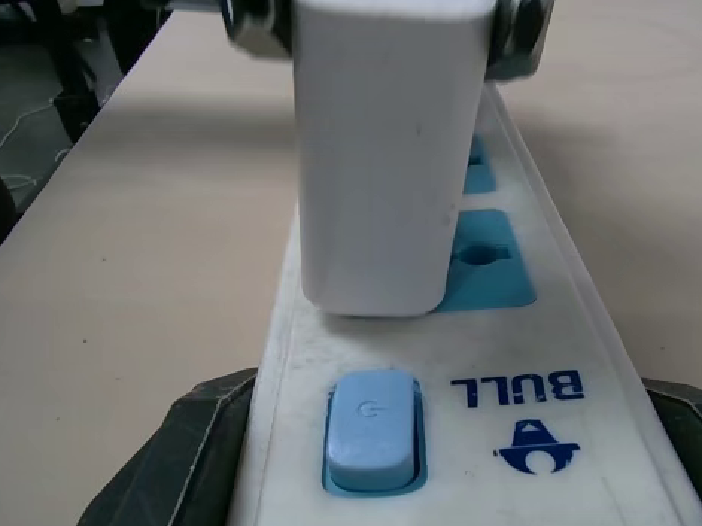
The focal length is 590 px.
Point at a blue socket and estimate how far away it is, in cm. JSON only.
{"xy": [495, 261], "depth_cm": 10.1}
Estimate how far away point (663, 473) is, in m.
0.067
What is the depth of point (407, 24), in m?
0.064
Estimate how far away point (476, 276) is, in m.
0.098
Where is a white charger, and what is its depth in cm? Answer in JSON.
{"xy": [388, 142], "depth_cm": 7.0}
